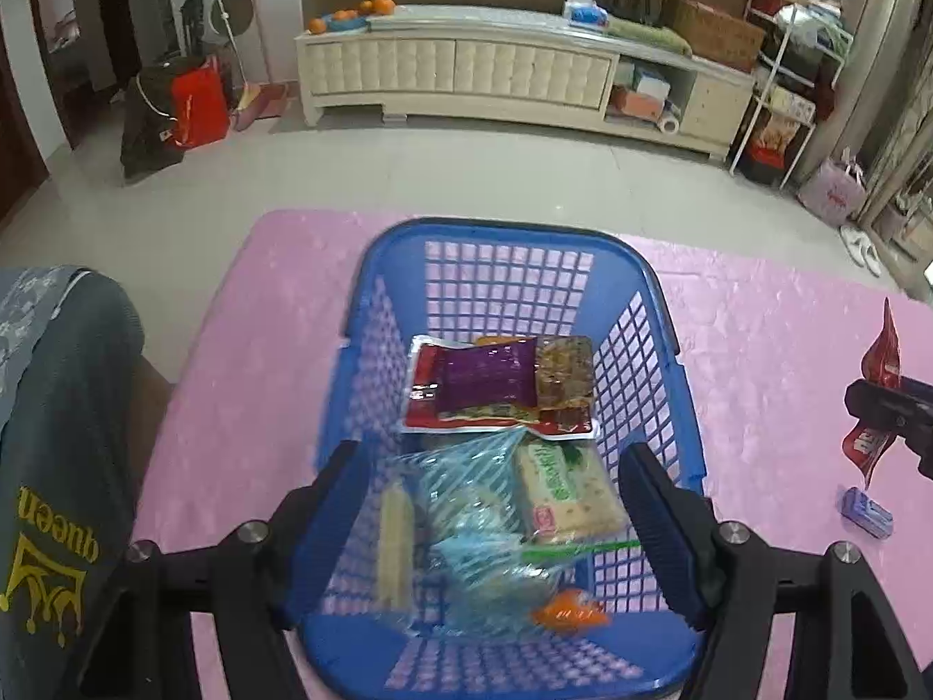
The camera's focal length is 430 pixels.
Is the purple packet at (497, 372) more than 0.8 inches in width? Return a boolean.
True
From the blue plastic basket at (432, 276) to the purple packet at (497, 372): what is the 3D move in camera-relative left/right, up/down and forward/back? Roughly is fine.
Right: 2 inches, down: 3 inches, forward: 1 inch
